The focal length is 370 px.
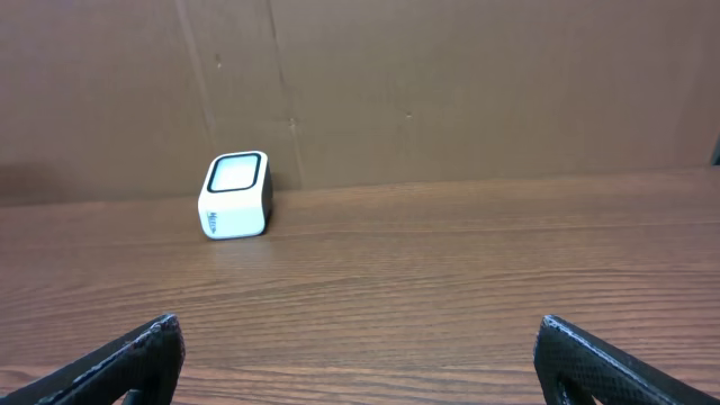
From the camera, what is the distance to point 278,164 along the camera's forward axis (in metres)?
0.639

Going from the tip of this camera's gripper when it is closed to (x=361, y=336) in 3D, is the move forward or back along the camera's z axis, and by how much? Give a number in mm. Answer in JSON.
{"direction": "forward", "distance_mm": 236}

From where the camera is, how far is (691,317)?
0.311 meters

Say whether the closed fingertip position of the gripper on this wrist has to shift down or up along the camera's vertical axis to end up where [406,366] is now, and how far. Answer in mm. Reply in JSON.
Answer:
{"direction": "down", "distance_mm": 101}

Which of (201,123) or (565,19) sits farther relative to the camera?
(201,123)

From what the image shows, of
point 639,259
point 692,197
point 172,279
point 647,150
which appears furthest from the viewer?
point 647,150

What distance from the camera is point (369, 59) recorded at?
0.546 meters

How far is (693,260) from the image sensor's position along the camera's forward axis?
377 millimetres

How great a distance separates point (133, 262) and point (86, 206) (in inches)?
11.77

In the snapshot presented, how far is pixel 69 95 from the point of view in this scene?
2.026 feet

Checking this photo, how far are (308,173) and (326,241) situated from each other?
190 millimetres

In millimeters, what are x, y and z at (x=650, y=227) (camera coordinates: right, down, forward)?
(355, 32, 436)

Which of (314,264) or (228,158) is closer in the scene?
(314,264)

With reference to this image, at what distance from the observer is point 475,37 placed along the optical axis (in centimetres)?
51.9

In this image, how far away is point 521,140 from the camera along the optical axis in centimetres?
57.8

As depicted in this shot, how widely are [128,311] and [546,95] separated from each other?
0.620 metres

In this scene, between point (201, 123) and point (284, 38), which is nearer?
point (284, 38)

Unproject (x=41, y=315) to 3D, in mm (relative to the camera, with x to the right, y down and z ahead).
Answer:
(-354, 128, 405)

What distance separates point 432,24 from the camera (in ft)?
1.692

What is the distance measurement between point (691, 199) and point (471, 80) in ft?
1.098

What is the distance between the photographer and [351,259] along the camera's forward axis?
1.453 ft

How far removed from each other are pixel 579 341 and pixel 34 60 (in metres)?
0.822

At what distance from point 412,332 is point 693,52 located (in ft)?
1.815

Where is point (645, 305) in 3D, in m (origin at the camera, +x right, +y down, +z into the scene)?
(0.263, 0.095, 0.329)

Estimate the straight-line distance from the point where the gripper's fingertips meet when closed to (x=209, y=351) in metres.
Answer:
0.293

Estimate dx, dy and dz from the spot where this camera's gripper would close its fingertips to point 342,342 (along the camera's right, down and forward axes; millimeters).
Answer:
(-13, 93, 233)

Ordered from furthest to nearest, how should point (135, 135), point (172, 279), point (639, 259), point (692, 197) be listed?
point (135, 135), point (692, 197), point (172, 279), point (639, 259)
